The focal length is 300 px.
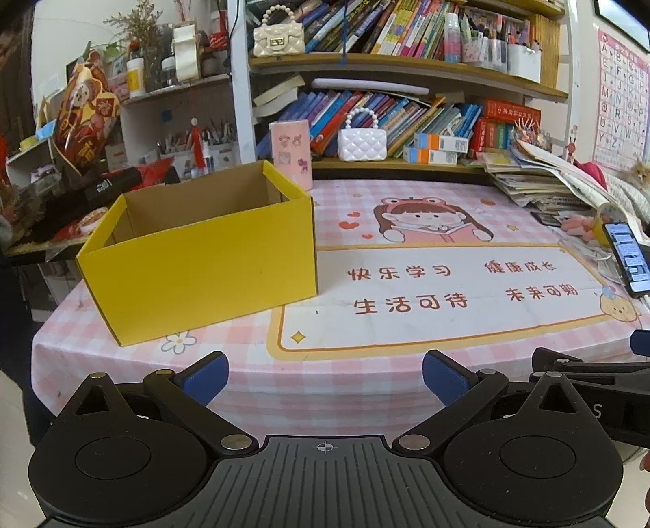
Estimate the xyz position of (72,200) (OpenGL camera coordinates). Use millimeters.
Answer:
(-680, 213, -574)

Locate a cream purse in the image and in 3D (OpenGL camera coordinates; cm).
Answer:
(278, 39), at (-11.6, 57.5, -55.0)

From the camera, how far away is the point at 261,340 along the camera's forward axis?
0.965 ft

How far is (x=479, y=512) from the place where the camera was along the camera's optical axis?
0.04m

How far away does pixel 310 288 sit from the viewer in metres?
0.34

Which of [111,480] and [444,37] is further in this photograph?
[444,37]

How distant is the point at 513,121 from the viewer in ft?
2.38

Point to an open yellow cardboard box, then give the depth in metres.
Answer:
(195, 267), 0.269 metres

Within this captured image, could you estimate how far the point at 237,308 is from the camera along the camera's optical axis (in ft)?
1.03

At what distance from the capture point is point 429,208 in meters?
0.58

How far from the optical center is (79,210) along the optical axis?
1.861 feet

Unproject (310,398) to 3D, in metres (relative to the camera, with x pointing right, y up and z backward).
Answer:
(-0.016, -0.112, -0.272)

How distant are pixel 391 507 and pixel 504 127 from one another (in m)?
1.06

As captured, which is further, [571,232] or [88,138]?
[88,138]

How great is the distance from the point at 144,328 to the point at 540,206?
808mm

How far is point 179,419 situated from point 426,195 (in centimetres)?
67.4

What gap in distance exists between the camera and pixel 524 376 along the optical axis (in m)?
0.26

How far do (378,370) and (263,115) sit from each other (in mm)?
701

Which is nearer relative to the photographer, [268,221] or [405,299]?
[268,221]

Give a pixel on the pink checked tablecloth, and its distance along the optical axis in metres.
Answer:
(243, 365), 0.268 metres

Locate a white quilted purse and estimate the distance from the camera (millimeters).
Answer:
(361, 144), 722 millimeters

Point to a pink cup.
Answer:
[291,152]
